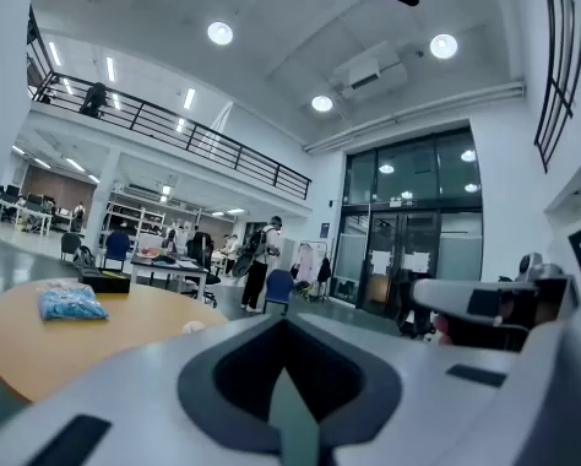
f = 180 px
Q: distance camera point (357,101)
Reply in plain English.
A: Along the camera's viewing axis, point (357,101) is 4.04 m out.
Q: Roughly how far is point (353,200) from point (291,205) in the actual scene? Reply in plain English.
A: Point (353,200) and point (291,205) sit about 1.76 m from each other.
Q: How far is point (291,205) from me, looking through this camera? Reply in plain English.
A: The estimated depth of point (291,205) from the camera is 5.25 m.
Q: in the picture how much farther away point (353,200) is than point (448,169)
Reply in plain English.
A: The front-to-back separation from point (448,169) back to point (353,200) is 1.68 m.
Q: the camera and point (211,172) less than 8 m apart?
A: yes
